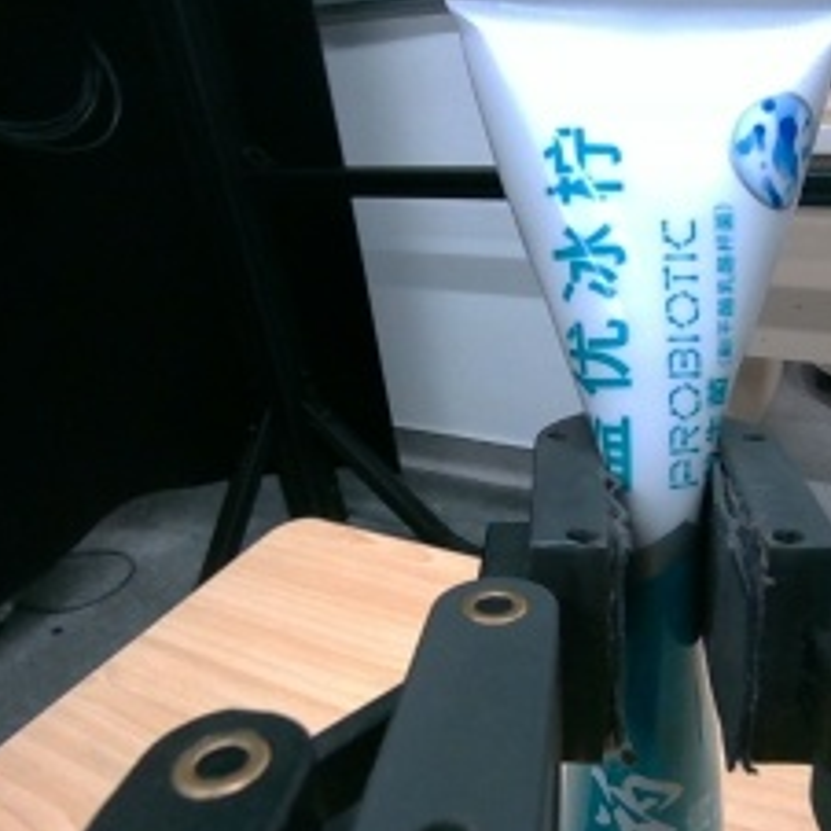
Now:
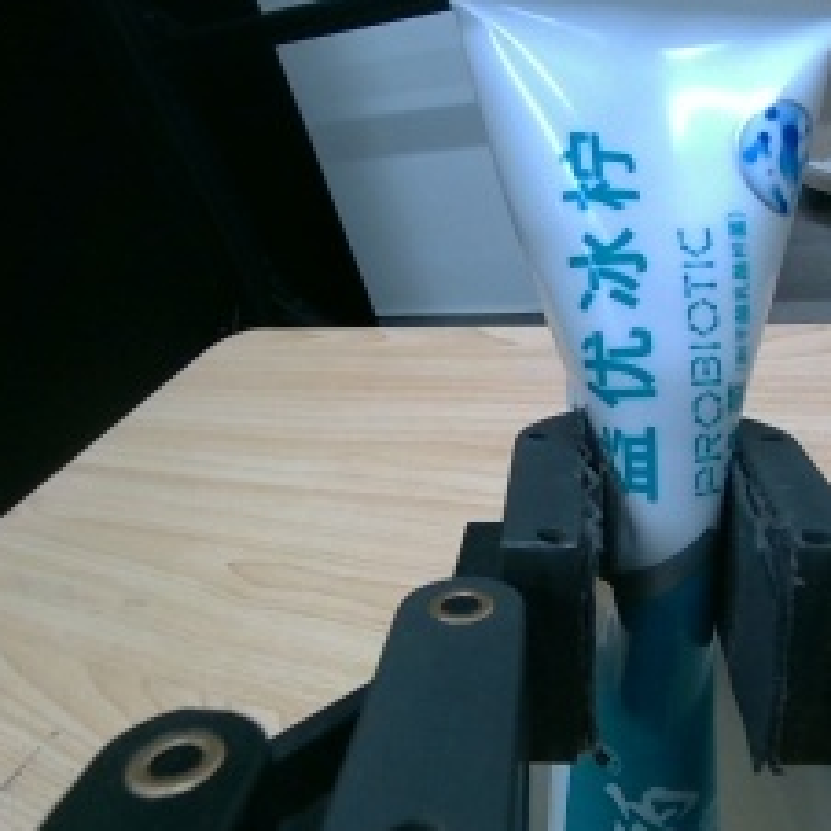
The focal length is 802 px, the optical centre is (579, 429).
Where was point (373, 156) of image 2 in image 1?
[420, 286]
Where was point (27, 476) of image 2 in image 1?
[40, 541]
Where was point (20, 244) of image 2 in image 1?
[85, 330]
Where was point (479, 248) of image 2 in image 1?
[503, 384]
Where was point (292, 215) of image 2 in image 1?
[337, 334]
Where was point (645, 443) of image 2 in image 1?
moved
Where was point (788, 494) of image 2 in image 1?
on the gripper
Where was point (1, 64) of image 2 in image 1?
[107, 175]
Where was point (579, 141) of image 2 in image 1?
moved
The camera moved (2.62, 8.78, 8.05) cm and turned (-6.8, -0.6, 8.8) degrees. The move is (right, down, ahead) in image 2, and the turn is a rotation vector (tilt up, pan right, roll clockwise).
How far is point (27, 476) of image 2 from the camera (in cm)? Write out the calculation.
In image 1: (40, 541)
Lens distortion: small
Corrected for the turn = (40, 541) rotated by (6.8, 0.6, -8.8) degrees = (76, 523)
Shift in x = 76 - 27 = 49 px
Pixels from centre = 76 - 579 = -503 px
Depth = (focal length × move right - pixels from centre × move ahead) / shift = (802 × 2.62 - (-503) × 8.05) / 49 = (2101.24 - (-4049.15)) / 49 = 6150.39 / 49 = 125.5 cm
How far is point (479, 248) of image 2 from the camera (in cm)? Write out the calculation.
In image 1: (503, 384)
Lens distortion: small
Corrected for the turn = (503, 384) rotated by (6.8, 0.6, -8.8) degrees = (497, 300)
Shift in y = 300 - 248 = 52 px
Pixels from centre = 300 - 429 = -129 px
Depth = (focal length × move down - pixels from centre × move ahead) / shift = (802 × 8.78 - (-129) × 8.05) / 52 = (7041.56 - (-1038.45)) / 52 = 8080.01 / 52 = 155.4 cm
